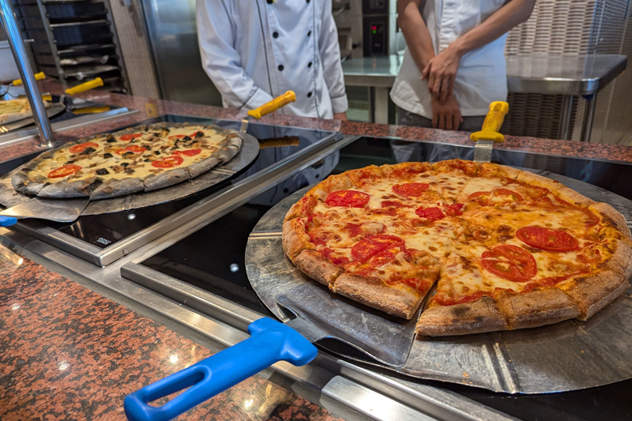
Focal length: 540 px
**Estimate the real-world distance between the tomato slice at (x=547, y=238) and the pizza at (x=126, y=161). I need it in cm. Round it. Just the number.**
69

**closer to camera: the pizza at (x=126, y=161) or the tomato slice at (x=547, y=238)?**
tomato slice

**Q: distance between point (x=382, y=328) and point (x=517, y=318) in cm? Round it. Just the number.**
13

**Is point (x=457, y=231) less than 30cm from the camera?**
No.

